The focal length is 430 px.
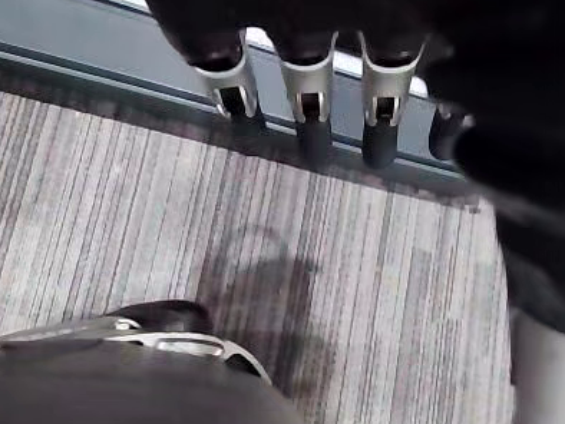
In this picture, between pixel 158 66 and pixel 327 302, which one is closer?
pixel 158 66

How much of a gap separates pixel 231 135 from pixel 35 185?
0.789 feet

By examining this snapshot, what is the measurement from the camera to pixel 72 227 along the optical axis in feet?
1.93

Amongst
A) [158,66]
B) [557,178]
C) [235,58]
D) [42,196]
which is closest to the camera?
[557,178]

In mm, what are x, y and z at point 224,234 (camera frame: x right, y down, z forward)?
(-73, 30, 597)

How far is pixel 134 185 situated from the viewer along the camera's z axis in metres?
0.60

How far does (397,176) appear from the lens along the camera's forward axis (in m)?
0.62

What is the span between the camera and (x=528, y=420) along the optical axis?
85 mm

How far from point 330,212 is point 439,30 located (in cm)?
55.2

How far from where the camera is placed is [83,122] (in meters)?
0.62

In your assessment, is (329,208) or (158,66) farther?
(329,208)

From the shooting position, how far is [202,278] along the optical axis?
0.58 m

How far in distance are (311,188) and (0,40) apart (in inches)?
13.94

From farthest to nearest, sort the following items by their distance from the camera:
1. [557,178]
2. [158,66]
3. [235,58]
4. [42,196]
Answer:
[42,196] → [158,66] → [235,58] → [557,178]

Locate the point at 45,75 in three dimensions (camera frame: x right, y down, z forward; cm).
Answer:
(-24.3, -14.0, 53.3)

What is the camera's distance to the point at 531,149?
0.192 ft

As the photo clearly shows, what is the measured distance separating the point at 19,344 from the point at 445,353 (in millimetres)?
495

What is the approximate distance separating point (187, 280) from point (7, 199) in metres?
0.22

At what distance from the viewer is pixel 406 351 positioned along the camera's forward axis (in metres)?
0.57

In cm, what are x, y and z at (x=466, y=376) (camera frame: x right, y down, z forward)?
(26.0, 23.2, 56.4)

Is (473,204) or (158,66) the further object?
(473,204)

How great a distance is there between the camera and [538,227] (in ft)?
0.20

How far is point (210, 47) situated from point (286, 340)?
49.5 centimetres
